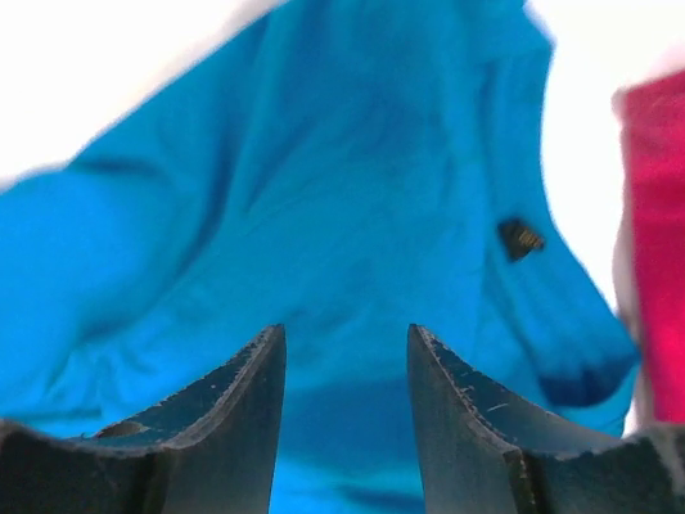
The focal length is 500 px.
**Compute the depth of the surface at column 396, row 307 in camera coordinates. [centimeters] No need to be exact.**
About 23 cm.

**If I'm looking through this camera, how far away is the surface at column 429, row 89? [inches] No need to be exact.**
About 8 in.

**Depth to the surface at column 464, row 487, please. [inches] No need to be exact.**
About 3 in.

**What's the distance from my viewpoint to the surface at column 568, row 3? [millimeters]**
About 179 mm.

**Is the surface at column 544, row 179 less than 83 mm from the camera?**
No.

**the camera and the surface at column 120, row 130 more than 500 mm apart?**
No.

